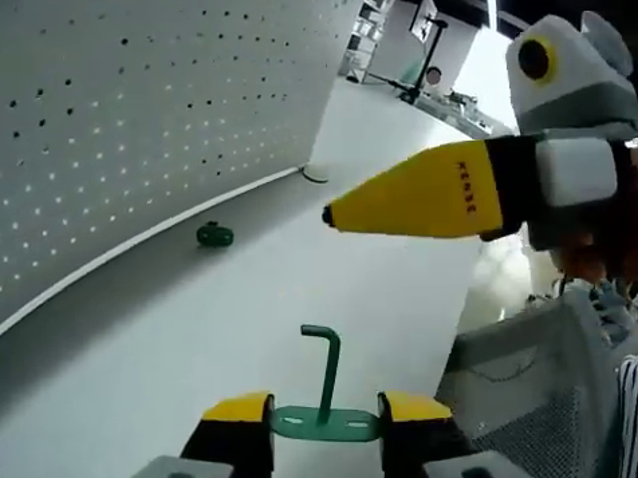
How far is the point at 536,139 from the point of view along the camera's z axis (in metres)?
0.063

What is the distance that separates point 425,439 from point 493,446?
210 millimetres

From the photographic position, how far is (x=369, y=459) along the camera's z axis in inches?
7.34

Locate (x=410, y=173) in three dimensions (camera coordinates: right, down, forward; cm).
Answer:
(2.5, -1.8, 7.2)

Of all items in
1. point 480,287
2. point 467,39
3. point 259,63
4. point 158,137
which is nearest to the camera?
point 158,137

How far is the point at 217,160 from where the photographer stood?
339 millimetres

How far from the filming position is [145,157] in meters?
0.244

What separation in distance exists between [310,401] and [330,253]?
0.640 feet

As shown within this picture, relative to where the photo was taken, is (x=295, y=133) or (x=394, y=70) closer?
(x=295, y=133)

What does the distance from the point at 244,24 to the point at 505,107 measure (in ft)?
18.713

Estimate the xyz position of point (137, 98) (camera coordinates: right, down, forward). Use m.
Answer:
(-0.165, -0.132, 0.196)

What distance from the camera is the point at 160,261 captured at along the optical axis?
0.284m

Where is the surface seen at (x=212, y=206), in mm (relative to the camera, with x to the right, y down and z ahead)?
(-149, -47, 377)

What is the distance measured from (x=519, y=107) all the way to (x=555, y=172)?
92 mm

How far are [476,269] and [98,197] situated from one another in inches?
21.90

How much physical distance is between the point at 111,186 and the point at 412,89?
209.4 centimetres

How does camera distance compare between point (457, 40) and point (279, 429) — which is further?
point (457, 40)

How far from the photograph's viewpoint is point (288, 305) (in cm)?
29.2

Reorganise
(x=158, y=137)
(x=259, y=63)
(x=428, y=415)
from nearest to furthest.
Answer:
1. (x=428, y=415)
2. (x=158, y=137)
3. (x=259, y=63)

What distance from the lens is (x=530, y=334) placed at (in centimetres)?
23.9

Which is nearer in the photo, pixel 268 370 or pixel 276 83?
pixel 268 370

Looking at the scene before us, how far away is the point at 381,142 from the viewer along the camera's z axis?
79.1 centimetres

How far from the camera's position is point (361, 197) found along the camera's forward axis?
3.11 inches
